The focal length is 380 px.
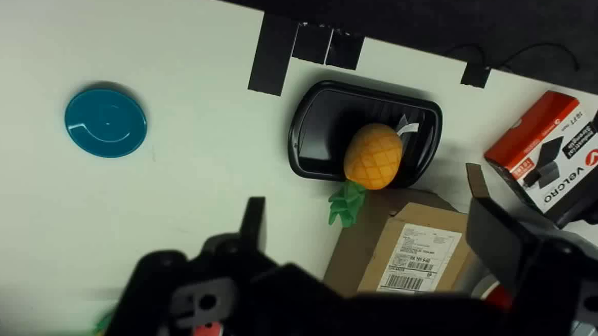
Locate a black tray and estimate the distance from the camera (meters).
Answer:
[316,168], 0.597 meters

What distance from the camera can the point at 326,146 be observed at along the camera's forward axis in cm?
59.9

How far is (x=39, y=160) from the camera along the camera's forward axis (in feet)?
1.644

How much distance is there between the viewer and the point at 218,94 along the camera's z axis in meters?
0.527

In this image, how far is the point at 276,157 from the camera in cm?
59.3

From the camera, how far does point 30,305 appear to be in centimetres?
58.5

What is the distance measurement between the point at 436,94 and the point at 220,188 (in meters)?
0.382

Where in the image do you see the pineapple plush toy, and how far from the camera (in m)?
[374, 157], 0.541 m

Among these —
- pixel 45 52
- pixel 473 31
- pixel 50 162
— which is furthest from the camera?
pixel 473 31

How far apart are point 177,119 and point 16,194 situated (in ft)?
0.792

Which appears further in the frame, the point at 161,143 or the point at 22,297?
the point at 22,297

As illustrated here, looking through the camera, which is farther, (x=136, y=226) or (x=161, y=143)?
(x=136, y=226)

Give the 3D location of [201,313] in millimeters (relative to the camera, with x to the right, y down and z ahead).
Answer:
(-30, 45, 115)

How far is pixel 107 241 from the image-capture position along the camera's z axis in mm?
575

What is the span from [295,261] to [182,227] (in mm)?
215

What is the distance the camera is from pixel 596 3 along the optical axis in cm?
152.4

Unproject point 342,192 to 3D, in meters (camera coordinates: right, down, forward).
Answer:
(0.071, 0.039, 0.606)

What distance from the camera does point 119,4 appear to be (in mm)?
450

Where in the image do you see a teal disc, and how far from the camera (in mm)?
(106, 123), 499 mm

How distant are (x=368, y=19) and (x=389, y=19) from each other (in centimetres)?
8.0
